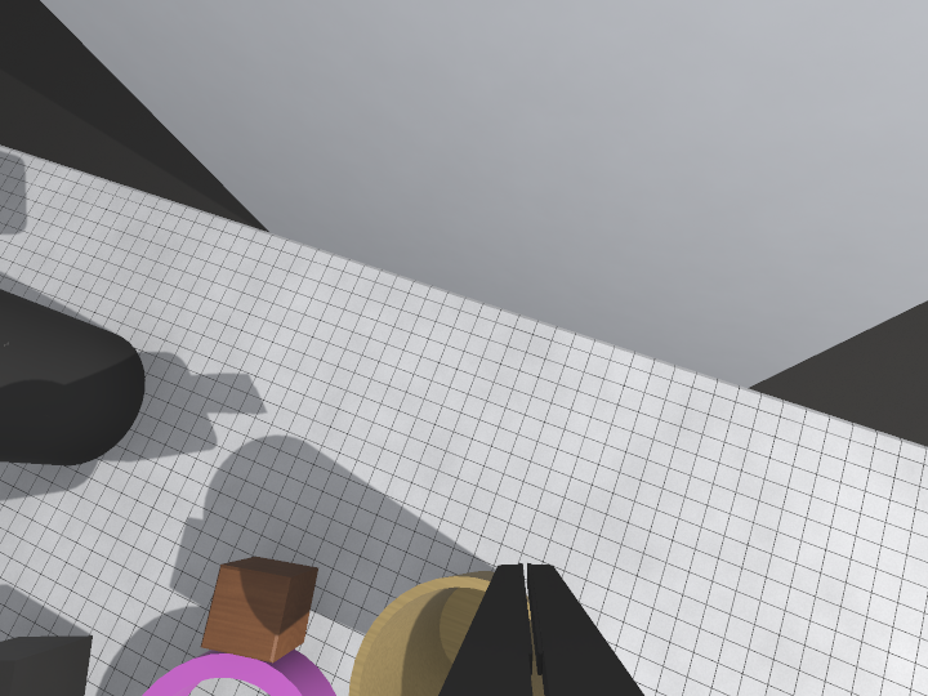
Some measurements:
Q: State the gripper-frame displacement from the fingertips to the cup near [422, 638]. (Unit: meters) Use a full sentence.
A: The move that takes the tool tip to the cup near [422, 638], in its own frame, is 0.03 m to the left, 0.09 m down and 0.06 m forward.
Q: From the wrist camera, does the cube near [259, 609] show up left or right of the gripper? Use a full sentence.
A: Compared with the jaws, the cube near [259, 609] is off to the left.
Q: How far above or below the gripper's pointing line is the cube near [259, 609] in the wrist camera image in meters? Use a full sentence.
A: In the eye-in-hand camera, the up/down gap between the gripper's aim and the cube near [259, 609] is 0.08 m down.
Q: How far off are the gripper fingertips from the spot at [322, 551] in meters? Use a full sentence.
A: Distance from the claw tips to the spot at [322, 551] is estimated at 0.16 m.
